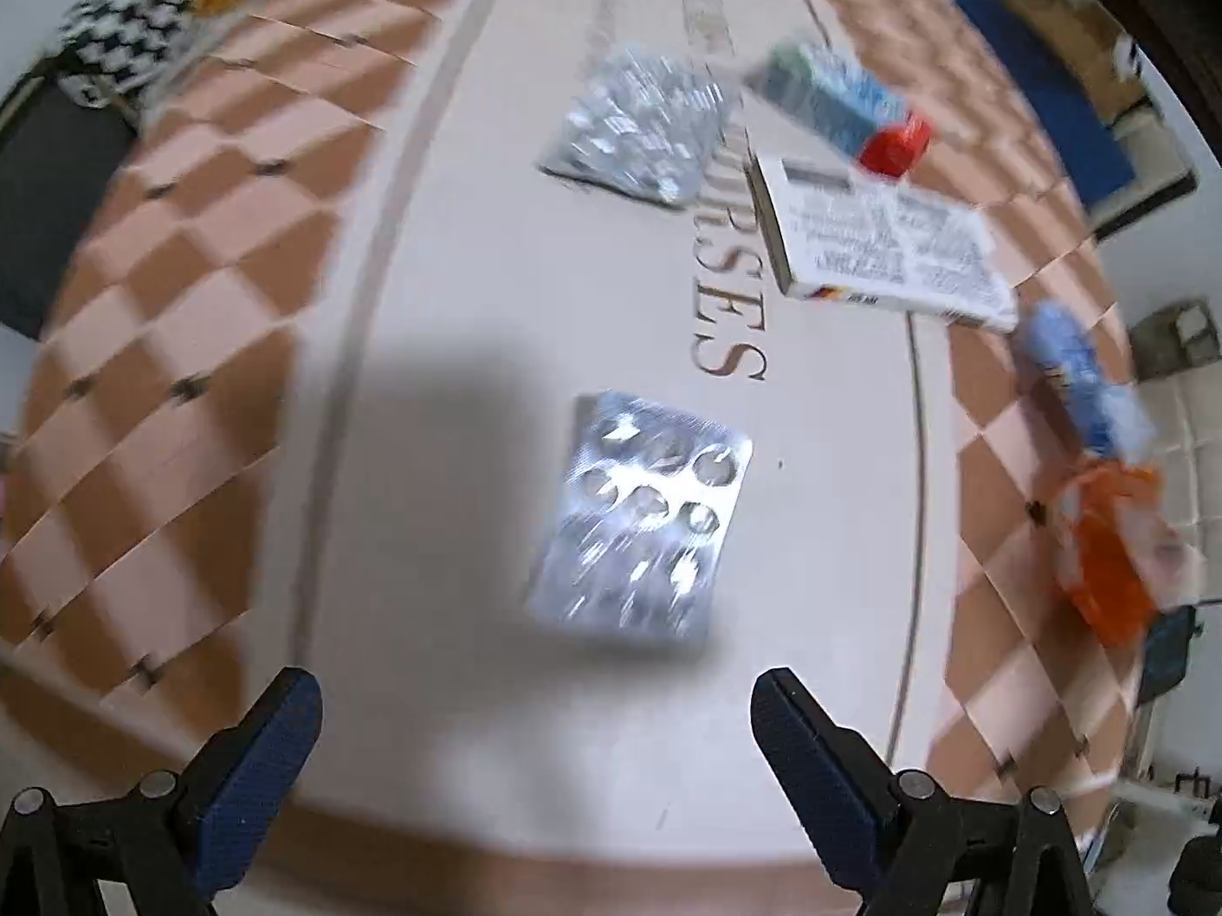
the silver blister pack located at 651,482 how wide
6.7 centimeters

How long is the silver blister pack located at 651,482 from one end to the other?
9.4 centimeters

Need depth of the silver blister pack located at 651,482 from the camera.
20.7 centimeters

